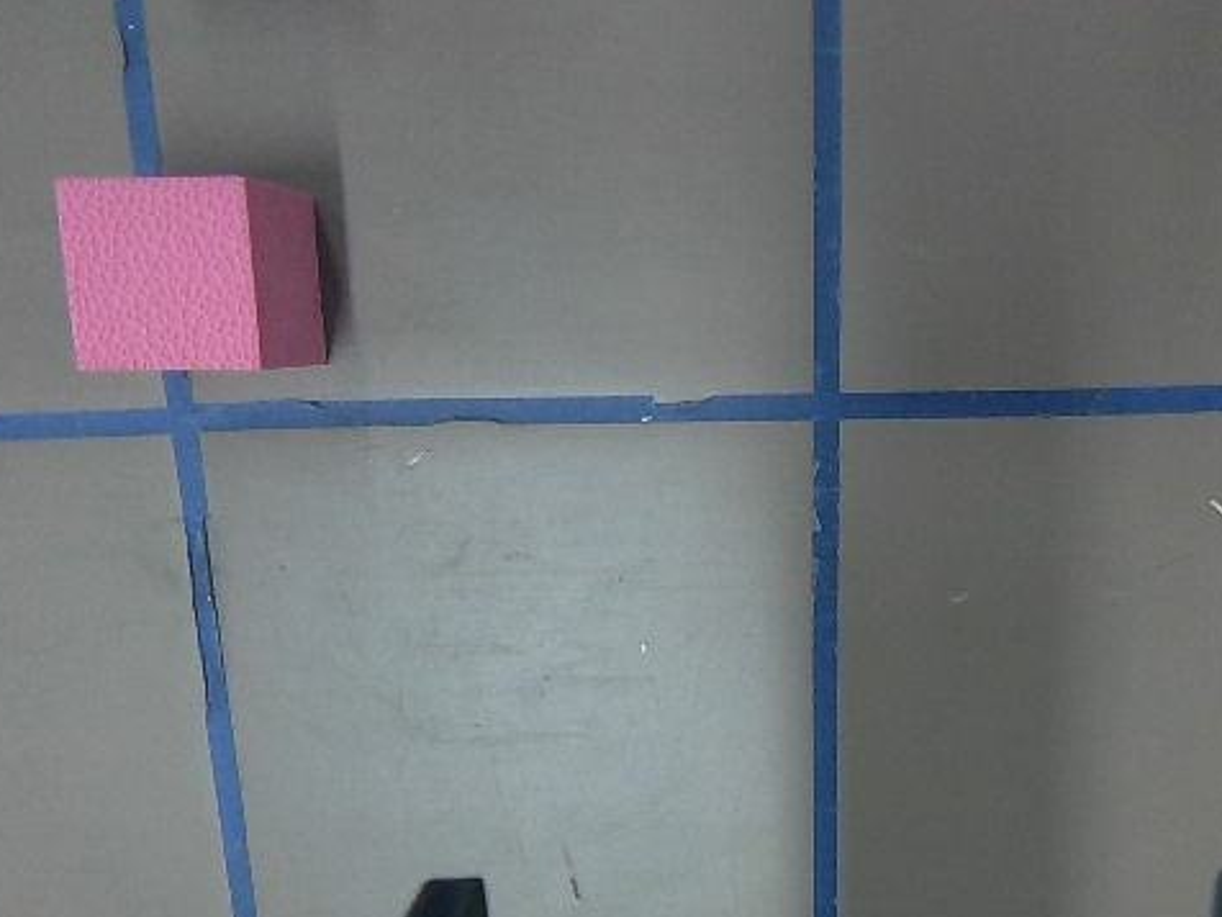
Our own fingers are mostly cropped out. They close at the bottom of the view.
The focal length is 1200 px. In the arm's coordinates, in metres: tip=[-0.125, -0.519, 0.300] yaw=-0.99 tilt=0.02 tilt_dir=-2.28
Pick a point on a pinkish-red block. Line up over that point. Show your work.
Pinkish-red block: pixel (191, 273)
Spot straight below the gripper: (806, 524)
Offset right in the picture ≈ -0.193 m
Offset up in the picture ≈ 0.093 m
Picture right, in the arm's axes = (cos(yaw), sin(yaw)) = (cos(-0.99), sin(-0.99)) = (0.549, -0.836)
Picture up, in the arm's axes = (-sin(yaw), cos(yaw)) = (0.836, 0.549)
Move = offset right × picture right + offset up × picture up = -0.193 × (0.549, -0.836) + 0.093 × (0.836, 0.549) = (-0.028, 0.212) m
Goal = tip + move = (-0.125, -0.519) + (-0.028, 0.212) = (-0.153, -0.307) m
Distance to move = √((-0.028)² + 0.212²) = 0.214 m
Lined up to begin with (within 0.02 m)? 0.214 ≥ 0.02, so no
